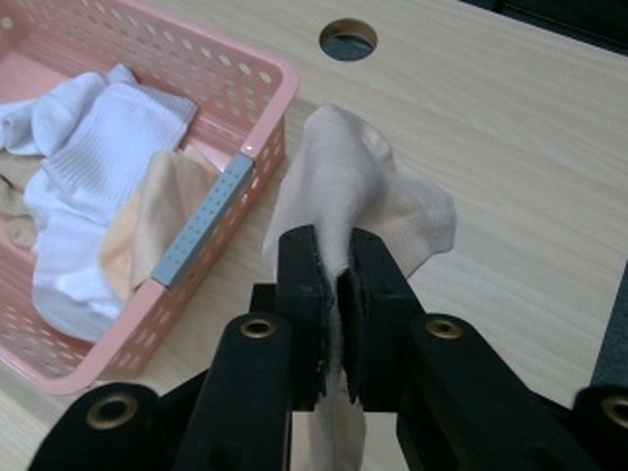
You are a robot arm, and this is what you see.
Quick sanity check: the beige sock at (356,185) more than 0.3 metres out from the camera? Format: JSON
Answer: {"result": false}
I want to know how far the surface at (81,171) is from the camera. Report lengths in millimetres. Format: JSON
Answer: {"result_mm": 275}
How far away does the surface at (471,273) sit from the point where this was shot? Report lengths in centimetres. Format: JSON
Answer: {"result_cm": 28.9}
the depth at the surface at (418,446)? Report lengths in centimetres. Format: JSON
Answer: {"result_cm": 6.9}
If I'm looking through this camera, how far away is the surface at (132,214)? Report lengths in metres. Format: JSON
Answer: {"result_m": 0.270}
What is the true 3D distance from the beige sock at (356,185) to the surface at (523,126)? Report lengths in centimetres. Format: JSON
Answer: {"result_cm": 26.8}
